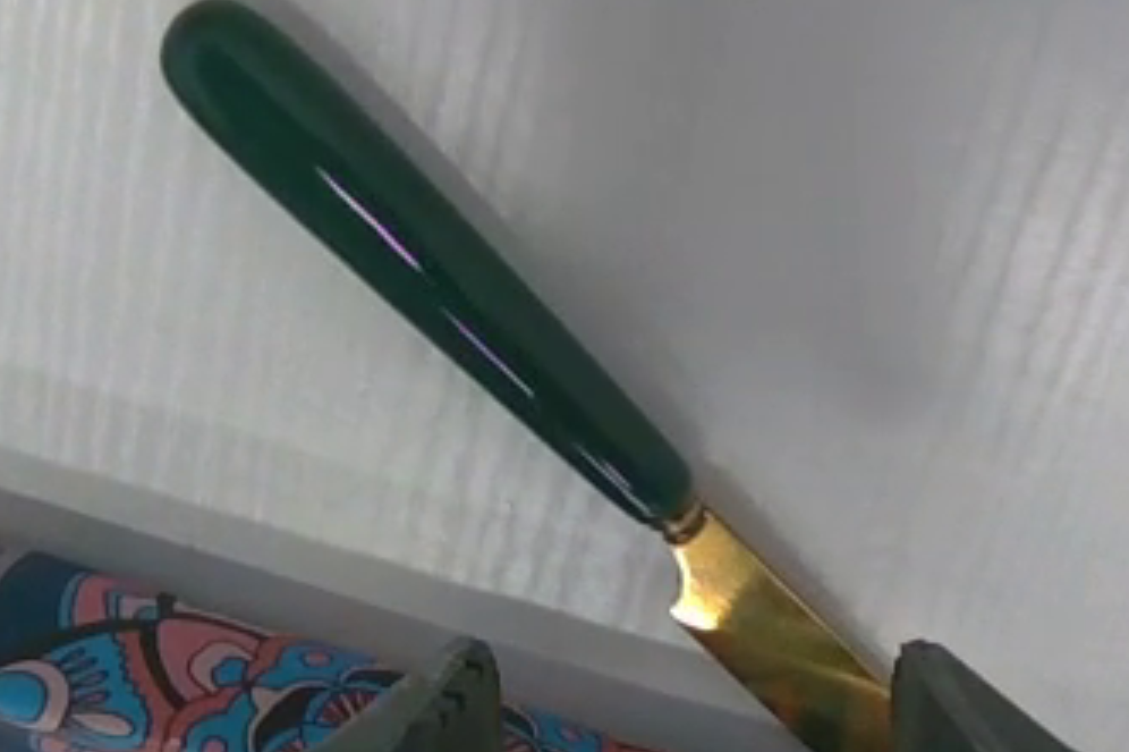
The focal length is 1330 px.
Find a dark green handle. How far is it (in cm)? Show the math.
Position in the image: (253, 90)
Endpoints: (180, 17), (677, 515)
Apparent span = √((677 - 180)² + (515 - 17)²) = 704 px
Actual span ≈ 8.3 cm
Distance = focal length × actual span / apparent span = 1330 × 8.3 / 704 = 15.7 cm
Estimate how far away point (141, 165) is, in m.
0.16
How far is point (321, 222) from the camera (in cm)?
15.6
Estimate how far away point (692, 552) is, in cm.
17.9
